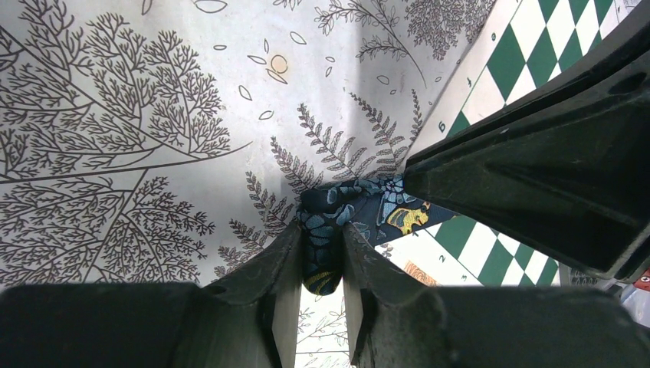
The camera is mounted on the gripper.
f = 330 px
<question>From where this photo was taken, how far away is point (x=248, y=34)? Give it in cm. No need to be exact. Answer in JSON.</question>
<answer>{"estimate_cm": 13}</answer>
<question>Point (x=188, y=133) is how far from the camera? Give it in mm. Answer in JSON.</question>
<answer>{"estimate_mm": 121}</answer>
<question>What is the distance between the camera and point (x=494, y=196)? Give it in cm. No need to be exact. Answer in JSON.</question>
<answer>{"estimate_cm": 13}</answer>
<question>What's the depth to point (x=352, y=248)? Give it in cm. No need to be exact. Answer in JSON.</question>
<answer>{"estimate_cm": 11}</answer>
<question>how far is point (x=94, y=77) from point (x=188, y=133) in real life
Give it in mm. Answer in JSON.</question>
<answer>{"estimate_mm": 32}</answer>
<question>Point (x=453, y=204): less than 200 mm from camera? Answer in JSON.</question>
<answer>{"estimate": true}</answer>
